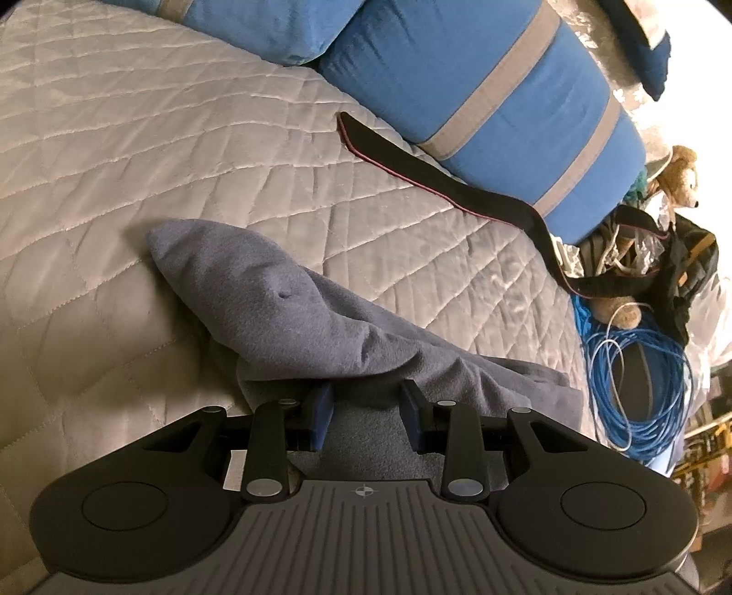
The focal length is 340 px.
depth of the quilted bedspread at <137, 160>
(1) 4.7 centimeters
(2) 16.5 centimeters
(3) 8.8 centimeters
(2) 16.5 centimeters

distance camera the fleece garment at <293, 311>
(1) 6.8 centimeters
(2) 3.5 centimeters
(3) 13.3 centimeters
(3) 13.3 centimeters

Which sits further from the lens, the strap at <412, 170> or the spot at <277, 77>?
(1) the strap at <412, 170>
(2) the spot at <277, 77>
(1) the strap at <412, 170>

